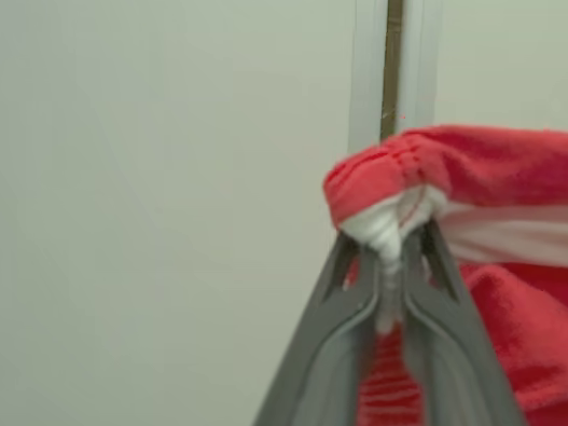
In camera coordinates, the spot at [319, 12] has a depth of forty-nine centimetres.
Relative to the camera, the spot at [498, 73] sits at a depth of fifty-one centimetres.
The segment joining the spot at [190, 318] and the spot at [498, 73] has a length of thirty-eight centimetres.
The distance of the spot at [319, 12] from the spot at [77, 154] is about twenty-five centimetres.
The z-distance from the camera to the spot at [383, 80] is fifty centimetres.
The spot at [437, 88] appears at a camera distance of fifty centimetres.
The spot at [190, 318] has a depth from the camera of forty-nine centimetres.
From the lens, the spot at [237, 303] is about fifty centimetres away.
